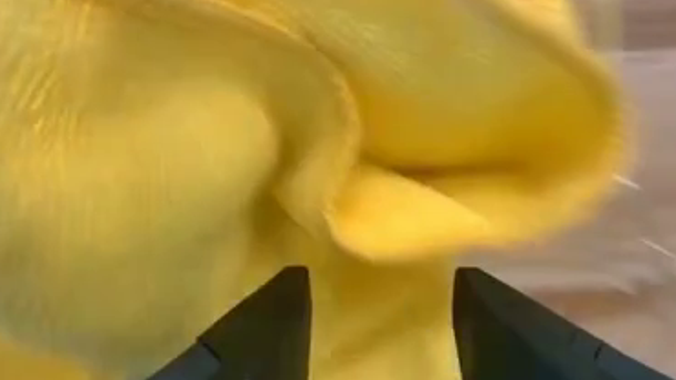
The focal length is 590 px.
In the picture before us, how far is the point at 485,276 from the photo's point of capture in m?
0.101

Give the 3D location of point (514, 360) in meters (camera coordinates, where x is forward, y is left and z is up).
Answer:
(0.079, -0.024, -0.023)

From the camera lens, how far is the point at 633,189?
222mm

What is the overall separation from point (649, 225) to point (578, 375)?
0.604 feet

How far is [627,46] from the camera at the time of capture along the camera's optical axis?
0.678 feet

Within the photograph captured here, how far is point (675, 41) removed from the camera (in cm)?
20.7

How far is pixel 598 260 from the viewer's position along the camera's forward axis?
9.01 inches

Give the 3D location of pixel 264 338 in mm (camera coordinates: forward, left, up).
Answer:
(75, 9, -19)

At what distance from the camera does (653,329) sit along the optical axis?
0.239 meters

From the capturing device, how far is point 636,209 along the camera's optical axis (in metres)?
0.224

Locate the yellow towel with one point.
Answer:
(349, 174)

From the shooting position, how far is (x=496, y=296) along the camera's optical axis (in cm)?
9.1

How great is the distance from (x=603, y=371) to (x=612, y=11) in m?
0.171
